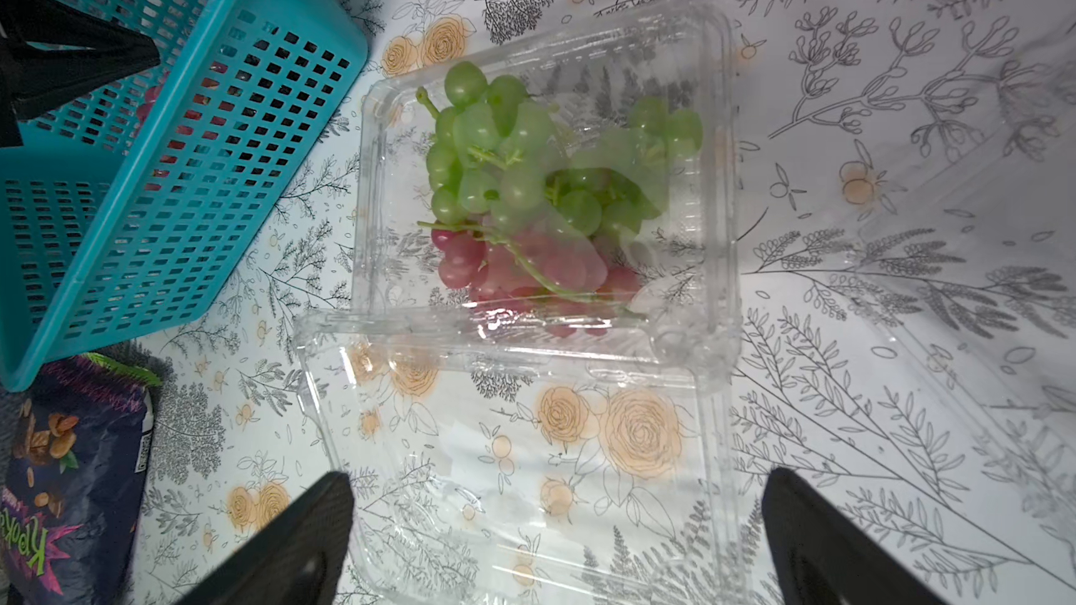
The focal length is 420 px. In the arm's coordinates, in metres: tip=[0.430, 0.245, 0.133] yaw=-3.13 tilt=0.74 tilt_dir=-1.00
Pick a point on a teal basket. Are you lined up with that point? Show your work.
Teal basket: at (119, 215)
Spot straight below the gripper: (662, 402)
Error right in the image ≈ -0.278 m
Error up in the image ≈ 0.089 m
Image right, in the arm's axes = (cos(yaw), sin(yaw)) = (cos(-3.13), sin(-3.13)) = (-1.000, -0.012)
Image up, in the arm's axes = (-sin(yaw), cos(yaw)) = (0.012, -1.000)
Move = error right × image right + error up × image up = -0.278 × (-1.000, -0.012) + 0.089 × (0.012, -1.000) = (0.279, -0.086) m
New position = tip + move = (0.430, 0.245) + (0.279, -0.086) = (0.709, 0.159) m
Length of the move = √(0.279² + (-0.086)²) = 0.292 m
Lined up (within 0.02 m)? 0.292 ≥ 0.02, so no
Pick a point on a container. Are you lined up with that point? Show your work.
Container: at (624, 77)
Spot straight below the gripper: (662, 402)
Error right in the image ≈ -0.014 m
Error up in the image ≈ 0.156 m
Image right, in the arm's axes = (cos(yaw), sin(yaw)) = (cos(-3.13), sin(-3.13)) = (-1.000, -0.012)
Image up, in the arm's axes = (-sin(yaw), cos(yaw)) = (0.012, -1.000)
Move = error right × image right + error up × image up = -0.014 × (-1.000, -0.012) + 0.156 × (0.012, -1.000) = (0.016, -0.156) m
New position = tip + move = (0.430, 0.245) + (0.016, -0.156) = (0.446, 0.089) m
Length of the move = √(0.016² + (-0.156)²) = 0.157 m
Lined up (within 0.02 m)? 0.157 ≥ 0.02, so no
